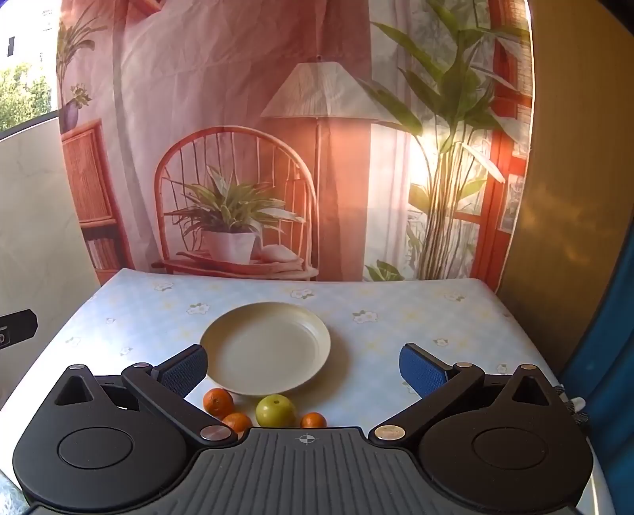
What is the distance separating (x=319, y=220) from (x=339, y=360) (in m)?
0.34

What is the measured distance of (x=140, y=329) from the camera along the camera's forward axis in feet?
1.58

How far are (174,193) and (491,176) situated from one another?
2.450ft

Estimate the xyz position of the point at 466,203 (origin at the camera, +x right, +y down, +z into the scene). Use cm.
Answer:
(37.1, -16.5, 58.9)

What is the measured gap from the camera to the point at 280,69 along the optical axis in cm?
48.2

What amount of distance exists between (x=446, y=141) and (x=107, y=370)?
2.535 ft

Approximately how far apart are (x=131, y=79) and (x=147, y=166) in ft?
0.76

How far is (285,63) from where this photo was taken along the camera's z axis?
18.69 inches

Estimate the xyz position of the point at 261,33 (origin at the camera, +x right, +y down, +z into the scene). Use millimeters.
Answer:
(-84, -482, 440)

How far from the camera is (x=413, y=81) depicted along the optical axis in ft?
1.54

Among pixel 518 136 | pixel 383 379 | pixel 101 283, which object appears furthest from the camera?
pixel 101 283

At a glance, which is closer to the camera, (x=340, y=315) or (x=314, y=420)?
(x=314, y=420)

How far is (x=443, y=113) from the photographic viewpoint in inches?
19.57

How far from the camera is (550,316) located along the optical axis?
1.894 feet

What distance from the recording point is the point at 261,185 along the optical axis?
0.62 meters

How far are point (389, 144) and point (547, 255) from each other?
478 millimetres

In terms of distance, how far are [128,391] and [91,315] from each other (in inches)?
23.34

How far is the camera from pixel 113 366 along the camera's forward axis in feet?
1.31

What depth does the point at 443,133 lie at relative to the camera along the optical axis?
0.52 metres

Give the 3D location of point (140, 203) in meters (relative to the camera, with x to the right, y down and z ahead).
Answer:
(-0.422, -0.188, 0.668)

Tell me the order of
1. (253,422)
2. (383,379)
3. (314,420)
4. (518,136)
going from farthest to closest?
(518,136)
(383,379)
(253,422)
(314,420)

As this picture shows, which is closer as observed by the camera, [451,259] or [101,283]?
[451,259]

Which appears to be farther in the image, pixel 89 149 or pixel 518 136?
pixel 89 149
